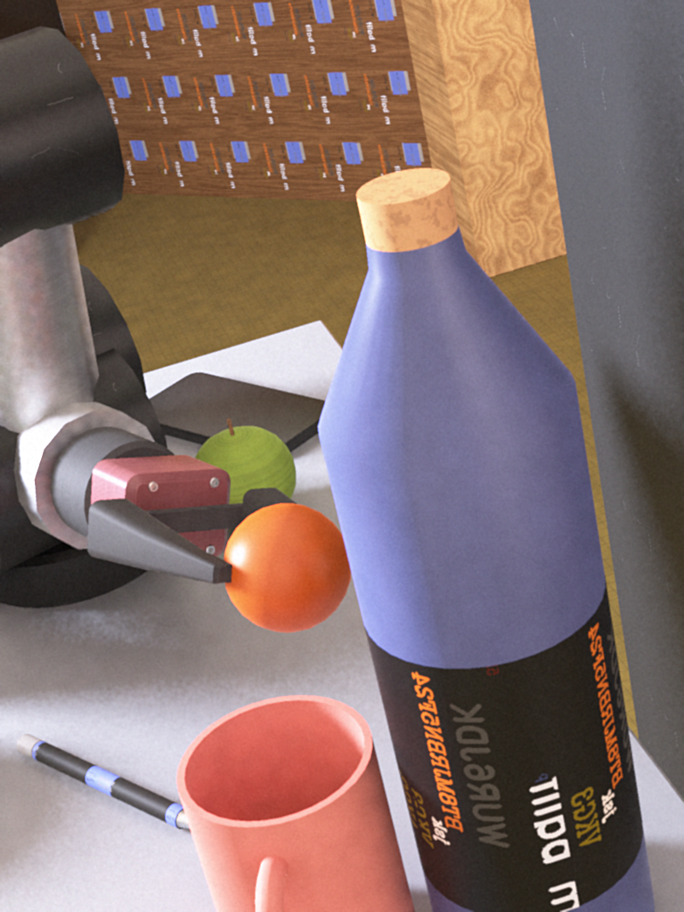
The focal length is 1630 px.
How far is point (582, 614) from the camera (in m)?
0.556
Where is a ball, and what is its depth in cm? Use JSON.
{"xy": [288, 567], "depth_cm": 69.4}
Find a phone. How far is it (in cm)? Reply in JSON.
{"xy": [237, 400], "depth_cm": 111.9}
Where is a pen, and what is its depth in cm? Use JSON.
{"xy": [104, 781], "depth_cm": 77.6}
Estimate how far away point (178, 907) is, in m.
0.703
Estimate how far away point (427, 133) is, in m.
3.598
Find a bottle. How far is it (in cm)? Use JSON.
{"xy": [480, 576], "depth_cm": 53.1}
